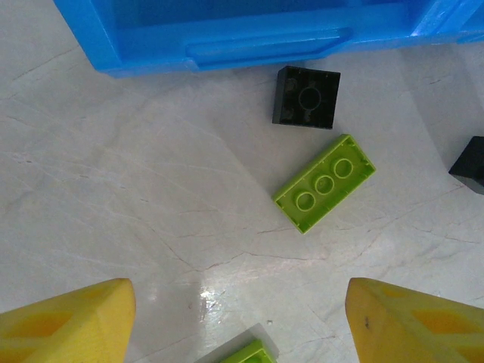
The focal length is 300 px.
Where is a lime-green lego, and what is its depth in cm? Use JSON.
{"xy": [340, 169], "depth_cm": 19.3}
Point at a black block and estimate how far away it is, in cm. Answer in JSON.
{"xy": [306, 92], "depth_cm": 16.7}
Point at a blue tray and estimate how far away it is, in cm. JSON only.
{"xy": [128, 38], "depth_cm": 11.9}
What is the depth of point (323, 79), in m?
0.167
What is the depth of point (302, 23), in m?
0.129
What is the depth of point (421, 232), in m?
0.221
